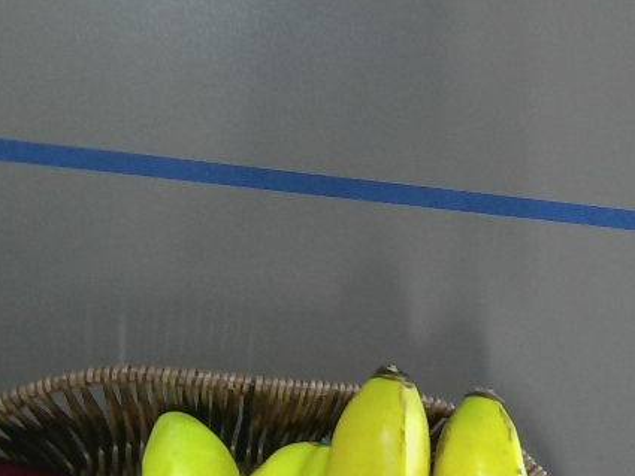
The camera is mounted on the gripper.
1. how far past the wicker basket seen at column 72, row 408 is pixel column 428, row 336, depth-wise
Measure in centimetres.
My estimate is 5.3 centimeters.
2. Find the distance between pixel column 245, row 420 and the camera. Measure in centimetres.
Around 29.4 centimeters.
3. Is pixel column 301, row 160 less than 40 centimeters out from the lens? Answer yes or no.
yes
